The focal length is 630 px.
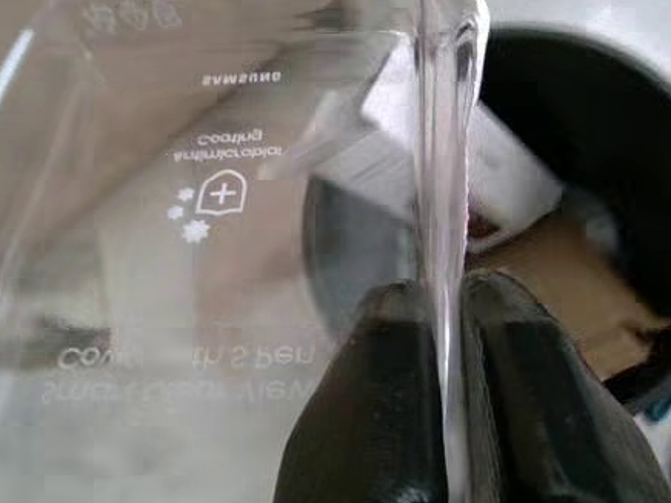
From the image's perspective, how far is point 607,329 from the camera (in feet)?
1.496

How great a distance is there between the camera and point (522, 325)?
73mm

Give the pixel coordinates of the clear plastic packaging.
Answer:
(220,239)

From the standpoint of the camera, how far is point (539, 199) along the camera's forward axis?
0.582 meters

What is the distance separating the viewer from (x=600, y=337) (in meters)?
0.453

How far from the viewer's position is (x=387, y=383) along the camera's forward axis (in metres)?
0.066

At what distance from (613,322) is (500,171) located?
0.512ft

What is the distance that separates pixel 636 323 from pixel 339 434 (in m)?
0.443

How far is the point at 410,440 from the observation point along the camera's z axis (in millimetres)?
61

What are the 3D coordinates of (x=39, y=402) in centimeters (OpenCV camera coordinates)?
(-5.1, 2.6, 11.4)

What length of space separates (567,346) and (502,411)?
1.2cm

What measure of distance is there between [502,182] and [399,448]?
1.640 feet

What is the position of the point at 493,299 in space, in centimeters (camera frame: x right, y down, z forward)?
(2.1, 0.6, 8.1)

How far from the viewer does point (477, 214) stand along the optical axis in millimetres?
557

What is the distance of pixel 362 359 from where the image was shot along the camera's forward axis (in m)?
0.071
